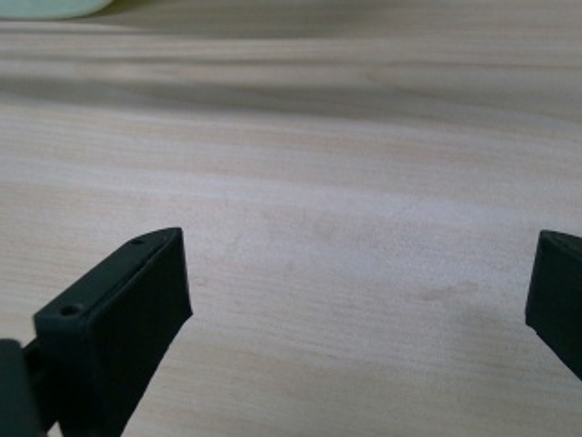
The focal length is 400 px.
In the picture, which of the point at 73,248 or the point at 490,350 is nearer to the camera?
the point at 490,350

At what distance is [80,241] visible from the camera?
16.8 centimetres

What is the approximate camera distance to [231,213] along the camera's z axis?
0.511 feet

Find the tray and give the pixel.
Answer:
(17, 6)

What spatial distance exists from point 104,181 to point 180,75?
0.192 ft

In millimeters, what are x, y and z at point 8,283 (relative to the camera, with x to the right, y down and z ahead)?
(-115, 26, 169)

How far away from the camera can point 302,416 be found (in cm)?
12.5

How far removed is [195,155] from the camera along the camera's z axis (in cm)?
16.9

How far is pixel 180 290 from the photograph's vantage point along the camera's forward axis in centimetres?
9.3

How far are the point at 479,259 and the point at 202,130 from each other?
0.121 meters

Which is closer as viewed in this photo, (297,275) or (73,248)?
(297,275)

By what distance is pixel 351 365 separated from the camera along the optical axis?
5.00 inches

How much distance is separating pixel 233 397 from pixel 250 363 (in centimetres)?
1.2

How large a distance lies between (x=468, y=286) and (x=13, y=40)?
10.04 inches

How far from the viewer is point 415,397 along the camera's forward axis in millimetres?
119

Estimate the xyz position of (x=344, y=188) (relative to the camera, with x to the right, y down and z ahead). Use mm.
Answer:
(20, -11, 148)

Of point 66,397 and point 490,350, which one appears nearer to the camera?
point 66,397

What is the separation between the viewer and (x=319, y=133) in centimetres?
15.8
